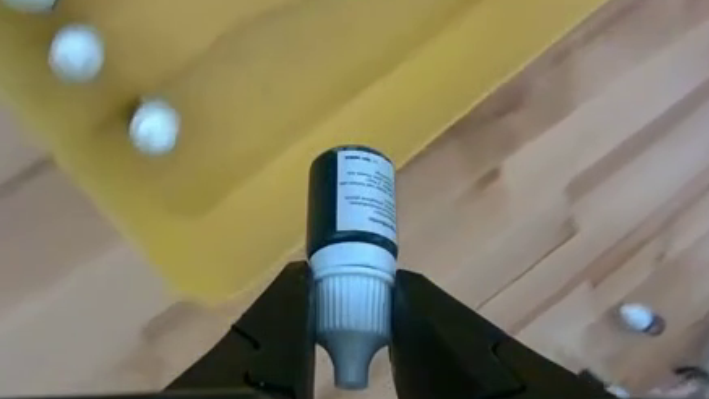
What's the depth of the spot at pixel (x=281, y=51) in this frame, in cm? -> about 24.5cm
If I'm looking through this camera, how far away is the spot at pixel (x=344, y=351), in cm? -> about 9.4cm
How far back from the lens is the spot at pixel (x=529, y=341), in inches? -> about 15.7in
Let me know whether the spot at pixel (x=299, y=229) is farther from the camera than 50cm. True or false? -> false
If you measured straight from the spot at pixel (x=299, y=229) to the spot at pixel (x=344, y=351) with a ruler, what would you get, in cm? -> about 18.6cm
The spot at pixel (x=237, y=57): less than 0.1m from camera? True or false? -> false
